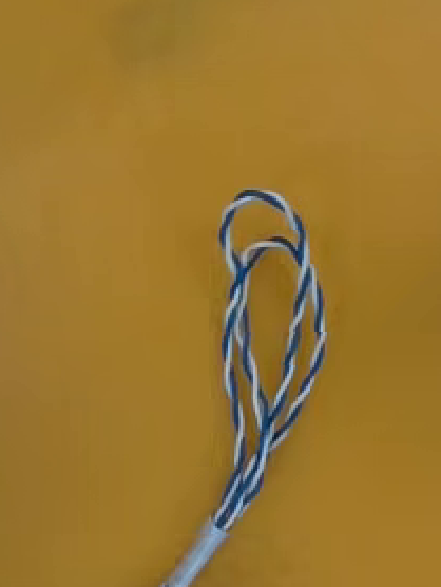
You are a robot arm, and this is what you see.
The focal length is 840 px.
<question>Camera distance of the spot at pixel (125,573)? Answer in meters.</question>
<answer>about 0.191 meters</answer>
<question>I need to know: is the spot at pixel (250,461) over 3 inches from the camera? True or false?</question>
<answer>true</answer>
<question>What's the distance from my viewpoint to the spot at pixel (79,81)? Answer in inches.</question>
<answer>about 6.5 inches</answer>
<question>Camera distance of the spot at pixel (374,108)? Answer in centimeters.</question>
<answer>about 16.3 centimeters</answer>
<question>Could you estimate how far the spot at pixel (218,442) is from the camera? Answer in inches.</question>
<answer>about 7.2 inches</answer>
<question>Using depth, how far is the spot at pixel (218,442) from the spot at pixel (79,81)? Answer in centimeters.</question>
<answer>about 8.1 centimeters</answer>
